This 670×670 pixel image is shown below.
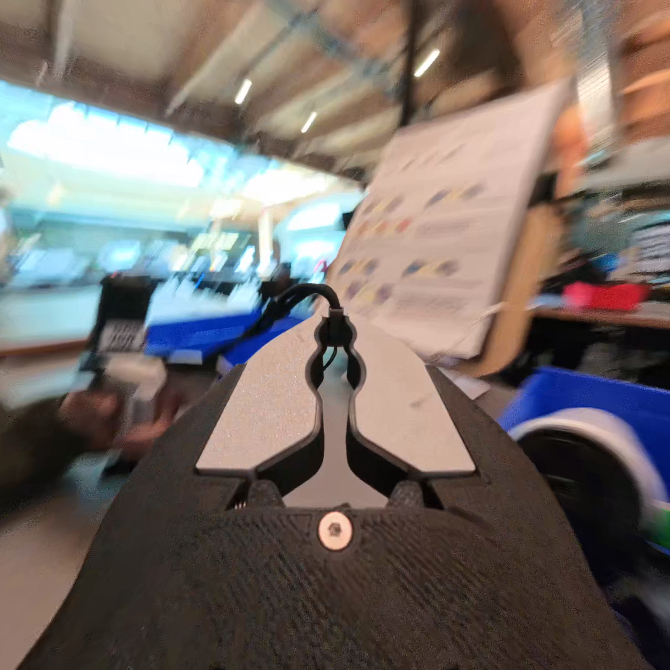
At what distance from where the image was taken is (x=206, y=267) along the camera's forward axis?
4.748 meters

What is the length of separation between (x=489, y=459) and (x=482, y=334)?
31.6cm

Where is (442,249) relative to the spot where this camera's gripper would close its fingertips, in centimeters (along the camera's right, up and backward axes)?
(15.9, 11.9, -27.2)

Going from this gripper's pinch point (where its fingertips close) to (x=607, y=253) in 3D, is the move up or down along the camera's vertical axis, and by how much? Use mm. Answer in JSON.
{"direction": "up", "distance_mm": 1306}

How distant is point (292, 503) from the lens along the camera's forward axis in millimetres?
263

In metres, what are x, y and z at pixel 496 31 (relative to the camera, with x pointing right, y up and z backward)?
(1.389, 2.603, -2.415)

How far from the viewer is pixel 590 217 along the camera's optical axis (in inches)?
178.12

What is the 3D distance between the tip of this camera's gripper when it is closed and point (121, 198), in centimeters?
622.9

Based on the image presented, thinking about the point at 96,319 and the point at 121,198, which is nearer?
the point at 96,319

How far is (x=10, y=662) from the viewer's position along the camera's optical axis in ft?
0.513

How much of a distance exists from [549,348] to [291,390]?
1740 millimetres

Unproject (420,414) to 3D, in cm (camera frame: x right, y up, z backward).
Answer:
(2.4, -2.2, -7.7)

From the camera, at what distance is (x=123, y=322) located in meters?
0.299

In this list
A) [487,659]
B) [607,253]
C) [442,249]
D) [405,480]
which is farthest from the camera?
[607,253]

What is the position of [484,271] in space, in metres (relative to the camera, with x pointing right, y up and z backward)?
(0.197, 0.084, -0.371)

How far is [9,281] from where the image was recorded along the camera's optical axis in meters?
2.352

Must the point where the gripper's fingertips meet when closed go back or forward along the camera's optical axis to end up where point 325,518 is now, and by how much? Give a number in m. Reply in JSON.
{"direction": "back", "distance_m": 0.093}

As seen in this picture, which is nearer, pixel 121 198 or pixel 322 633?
pixel 322 633

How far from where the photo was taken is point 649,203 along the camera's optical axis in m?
4.853

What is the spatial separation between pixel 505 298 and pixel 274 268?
3.812 meters

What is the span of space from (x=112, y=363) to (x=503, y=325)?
39.6 cm

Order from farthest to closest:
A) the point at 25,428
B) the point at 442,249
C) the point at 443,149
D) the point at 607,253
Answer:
the point at 607,253, the point at 443,149, the point at 442,249, the point at 25,428

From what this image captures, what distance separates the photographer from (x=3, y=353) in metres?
0.596

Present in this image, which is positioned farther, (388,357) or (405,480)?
(388,357)

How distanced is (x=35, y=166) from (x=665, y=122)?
9603 mm

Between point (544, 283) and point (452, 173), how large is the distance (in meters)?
1.856

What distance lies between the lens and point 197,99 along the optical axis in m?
4.445
